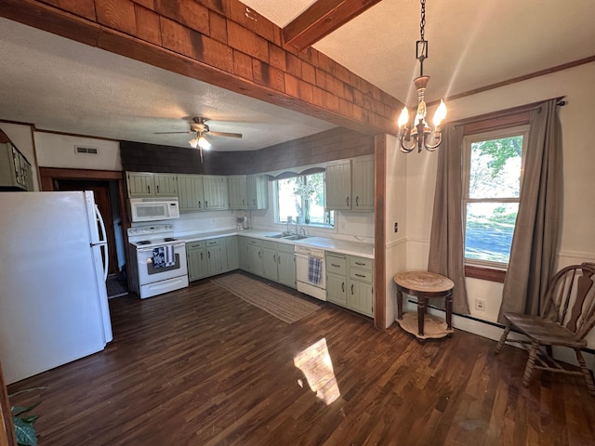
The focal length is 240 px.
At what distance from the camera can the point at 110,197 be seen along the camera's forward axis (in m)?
5.34

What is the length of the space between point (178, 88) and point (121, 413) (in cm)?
272

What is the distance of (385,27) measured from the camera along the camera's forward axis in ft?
5.02

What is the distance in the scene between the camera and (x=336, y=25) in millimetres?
1352

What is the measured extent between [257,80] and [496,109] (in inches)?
98.9

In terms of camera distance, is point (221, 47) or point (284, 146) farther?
point (284, 146)

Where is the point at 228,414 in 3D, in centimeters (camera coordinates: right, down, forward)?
(-54, 149, 188)

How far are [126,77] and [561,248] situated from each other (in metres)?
4.09

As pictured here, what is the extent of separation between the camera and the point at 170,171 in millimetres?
4469

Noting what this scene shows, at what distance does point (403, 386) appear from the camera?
2084mm

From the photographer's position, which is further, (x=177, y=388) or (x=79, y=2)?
(x=177, y=388)

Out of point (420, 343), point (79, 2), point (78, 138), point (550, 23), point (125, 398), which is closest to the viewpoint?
point (79, 2)

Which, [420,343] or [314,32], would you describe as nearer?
[314,32]

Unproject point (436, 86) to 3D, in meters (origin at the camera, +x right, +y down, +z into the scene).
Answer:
(1.40, -1.37, 2.44)

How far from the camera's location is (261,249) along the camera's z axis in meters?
4.61

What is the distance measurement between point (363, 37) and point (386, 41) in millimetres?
167

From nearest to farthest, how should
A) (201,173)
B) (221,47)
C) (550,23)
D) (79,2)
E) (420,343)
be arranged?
(79,2) < (221,47) < (550,23) < (420,343) < (201,173)

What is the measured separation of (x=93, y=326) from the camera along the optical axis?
8.86 feet

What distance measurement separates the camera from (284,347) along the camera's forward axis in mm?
2674

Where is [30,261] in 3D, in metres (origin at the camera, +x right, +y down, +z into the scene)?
(-2.59, 0.37, 2.35)

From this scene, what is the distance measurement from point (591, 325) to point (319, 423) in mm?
2214

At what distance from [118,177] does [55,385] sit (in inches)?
118

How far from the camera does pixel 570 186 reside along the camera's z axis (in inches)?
85.8
